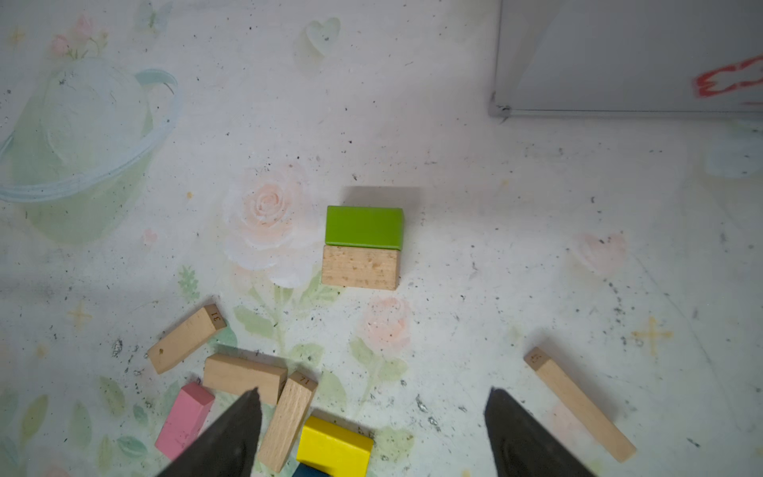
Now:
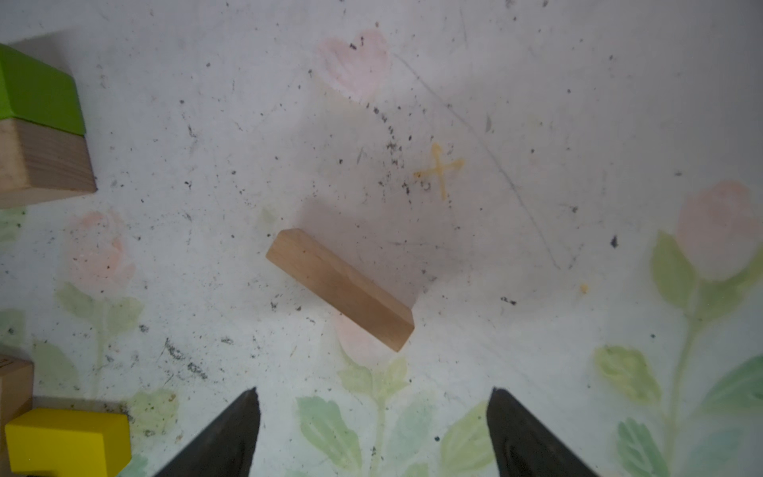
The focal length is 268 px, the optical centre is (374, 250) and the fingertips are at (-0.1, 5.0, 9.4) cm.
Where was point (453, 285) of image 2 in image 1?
[649, 418]
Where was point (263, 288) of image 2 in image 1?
[499, 380]
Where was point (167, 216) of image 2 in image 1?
[442, 313]
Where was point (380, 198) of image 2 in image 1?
[602, 342]
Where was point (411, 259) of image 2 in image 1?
[618, 390]
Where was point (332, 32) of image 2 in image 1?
[588, 229]
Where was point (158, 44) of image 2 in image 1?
[466, 209]
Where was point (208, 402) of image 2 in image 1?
[436, 449]
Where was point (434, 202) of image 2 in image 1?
[644, 355]
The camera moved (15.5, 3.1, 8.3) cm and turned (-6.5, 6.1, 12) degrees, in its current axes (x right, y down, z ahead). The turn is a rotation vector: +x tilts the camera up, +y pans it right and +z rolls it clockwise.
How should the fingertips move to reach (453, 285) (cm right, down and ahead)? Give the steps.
Same point in image 1: (649, 418)
Lens distortion: small
With the camera's turn undone = (649, 418) rotated by (6.5, -6.1, -12) degrees = (606, 317)
Shift in x = 606 - 453 = 153 px
Pixels from centre = 606 - 374 = 232 px
Depth = (focal length × move right - pixels from centre × move ahead) / shift = (268 × 15.5 - 232 × 8.3) / 153 = (4154 - 1925.6) / 153 = 2228.4 / 153 = 14.6 cm
Right of the camera = (x - centre x) × depth / focal length = (453 - 374) × 14.6 / 268 = 4.3 cm
Down from the camera = (y - centre y) × depth / focal length = (285 - 250) × 14.6 / 268 = 1.9 cm
From the fingertips = (right, down, depth) - fingertips = (4.3, 1.9, 14.6) - (-0.1, 5.0, 9.4) = (4.4, -3.1, 5.2) cm
Between the fingers? no
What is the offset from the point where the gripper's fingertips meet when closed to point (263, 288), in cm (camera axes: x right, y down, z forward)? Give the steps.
Same point in image 1: (499, 380)
Lens distortion: small
With the camera's turn undone = (499, 380) rotated by (6.5, -6.1, -12) degrees = (481, 317)
Shift in x = 481 - 263 = 218 px
Pixels from centre = 481 - 374 = 107 px
Depth = (focal length × move right - pixels from centre × move ahead) / shift = (268 × 15.5 - 107 × 8.3) / 218 = (4154 - 888.1) / 218 = 3265.9 / 218 = 15.0 cm
Right of the camera = (x - centre x) × depth / focal length = (263 - 374) × 15.0 / 268 = -6.2 cm
Down from the camera = (y - centre y) × depth / focal length = (288 - 250) × 15.0 / 268 = 2.1 cm
From the fingertips = (right, down, depth) - fingertips = (-6.2, 2.1, 15.0) - (-0.1, 5.0, 9.4) = (-6.1, -2.9, 5.6) cm
Between the fingers? no
